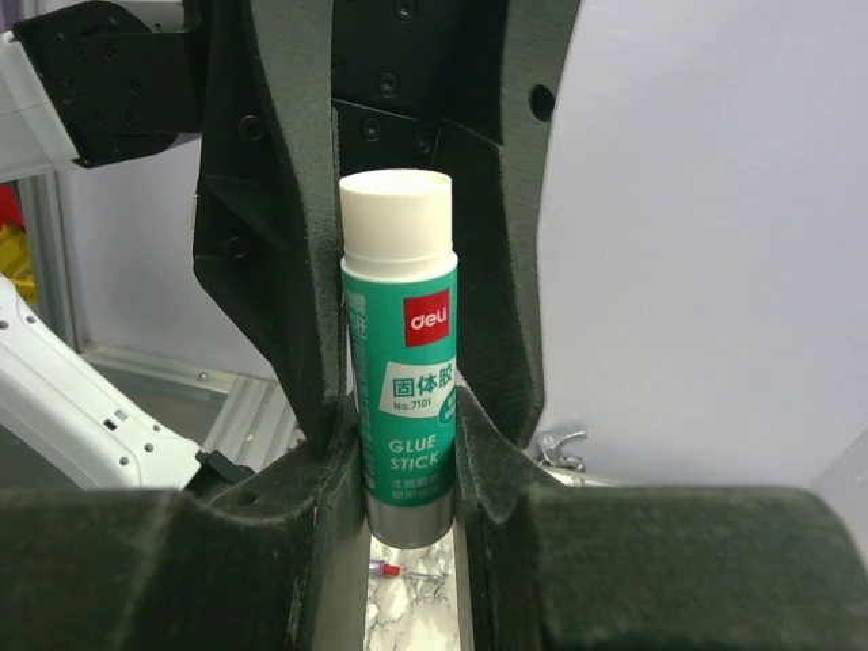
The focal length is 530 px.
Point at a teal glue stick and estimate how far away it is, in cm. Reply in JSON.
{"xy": [399, 265], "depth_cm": 8.0}
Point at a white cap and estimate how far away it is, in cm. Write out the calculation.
Location: (396, 210)
Endpoints: (344, 225), (451, 223)
Span in pixels = sqrt((451 - 344)^2 + (225 - 223)^2) = 107 px
Actual span ≈ 1.6 cm
Distance = focal length * actual span / span in pixels = 530 * 1.6 / 107 = 7.9 cm
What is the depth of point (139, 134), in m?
0.220
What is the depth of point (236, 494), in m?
0.075
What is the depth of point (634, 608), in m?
0.028
